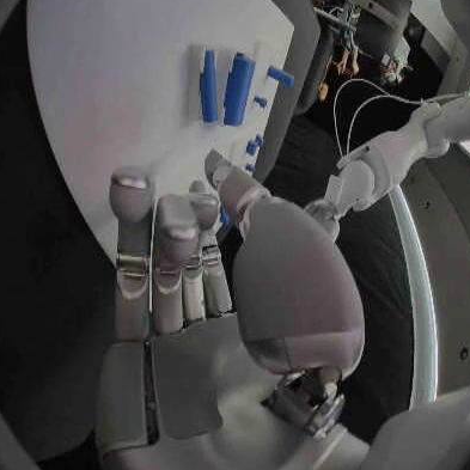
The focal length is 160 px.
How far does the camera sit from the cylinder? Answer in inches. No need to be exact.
5 inches

